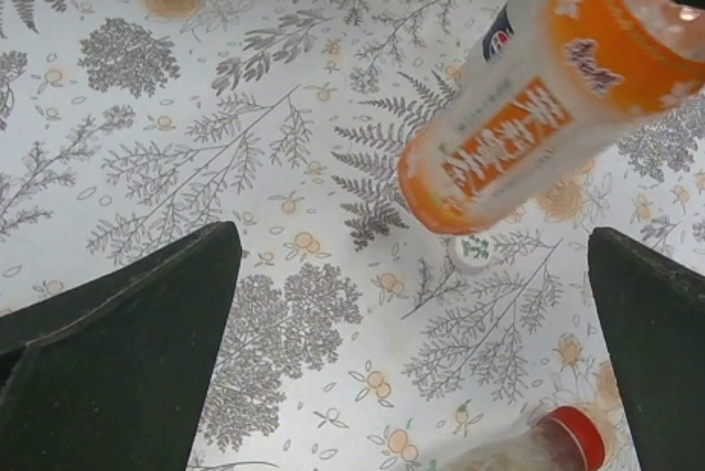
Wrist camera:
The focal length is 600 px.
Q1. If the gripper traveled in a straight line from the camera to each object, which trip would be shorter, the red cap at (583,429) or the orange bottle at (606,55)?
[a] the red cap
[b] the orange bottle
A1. b

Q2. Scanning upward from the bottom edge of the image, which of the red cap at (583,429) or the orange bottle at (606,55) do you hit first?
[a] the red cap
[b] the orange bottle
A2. a

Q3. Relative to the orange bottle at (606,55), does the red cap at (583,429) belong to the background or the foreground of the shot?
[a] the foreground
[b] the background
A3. b

